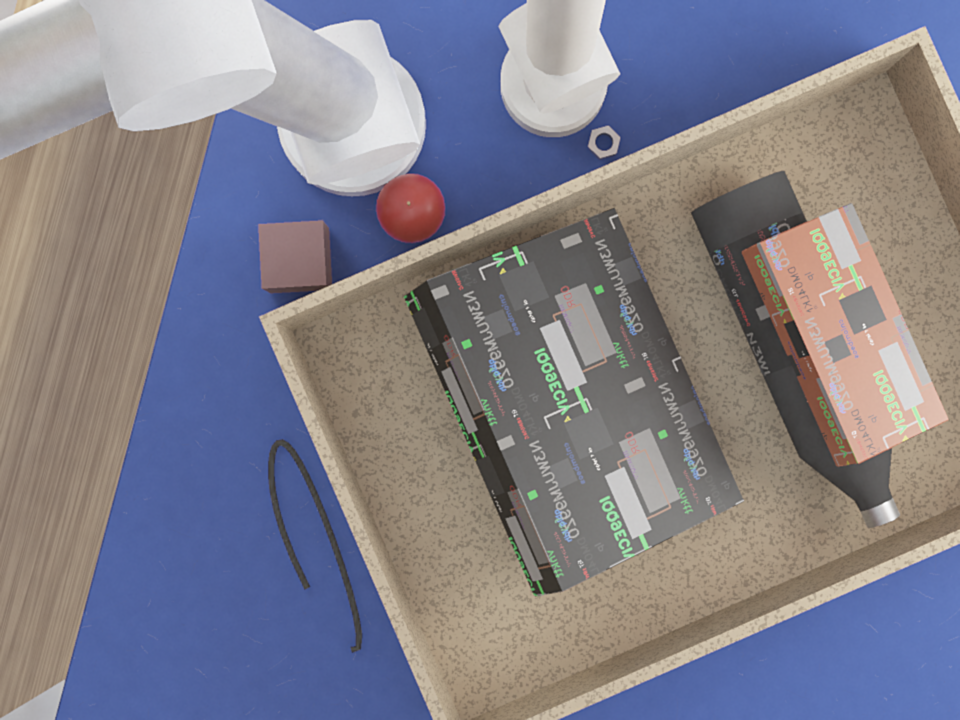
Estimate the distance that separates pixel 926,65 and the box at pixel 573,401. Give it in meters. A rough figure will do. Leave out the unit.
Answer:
0.4
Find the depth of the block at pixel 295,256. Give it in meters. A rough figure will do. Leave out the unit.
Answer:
1.5
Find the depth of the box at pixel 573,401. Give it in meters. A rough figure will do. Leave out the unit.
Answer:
1.4
